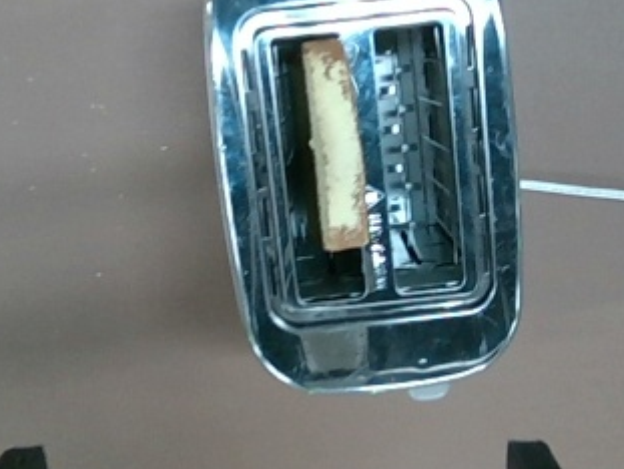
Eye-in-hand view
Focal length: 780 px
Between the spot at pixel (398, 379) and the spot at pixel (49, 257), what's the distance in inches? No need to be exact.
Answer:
approx. 12 inches
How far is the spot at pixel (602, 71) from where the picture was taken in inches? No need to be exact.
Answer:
approx. 22 inches
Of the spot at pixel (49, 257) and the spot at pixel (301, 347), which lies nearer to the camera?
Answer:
the spot at pixel (301, 347)
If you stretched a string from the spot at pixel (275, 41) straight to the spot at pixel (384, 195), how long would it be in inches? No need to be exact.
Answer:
approx. 4 inches
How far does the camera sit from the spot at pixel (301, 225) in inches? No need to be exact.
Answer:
approx. 17 inches
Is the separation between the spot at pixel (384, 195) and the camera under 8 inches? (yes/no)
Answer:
no
